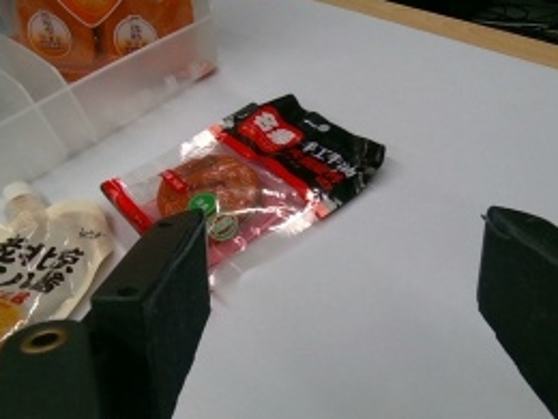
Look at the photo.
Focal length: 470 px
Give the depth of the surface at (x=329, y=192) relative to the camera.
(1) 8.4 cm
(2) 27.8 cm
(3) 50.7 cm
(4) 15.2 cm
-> 2
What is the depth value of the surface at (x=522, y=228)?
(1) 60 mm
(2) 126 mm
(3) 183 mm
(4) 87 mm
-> 4
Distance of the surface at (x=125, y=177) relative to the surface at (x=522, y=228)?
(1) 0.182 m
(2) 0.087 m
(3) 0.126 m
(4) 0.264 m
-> 4
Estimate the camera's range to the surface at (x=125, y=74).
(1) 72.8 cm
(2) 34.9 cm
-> 2
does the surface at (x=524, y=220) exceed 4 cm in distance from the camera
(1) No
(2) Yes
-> 2
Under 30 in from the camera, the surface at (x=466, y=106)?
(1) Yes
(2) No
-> 1
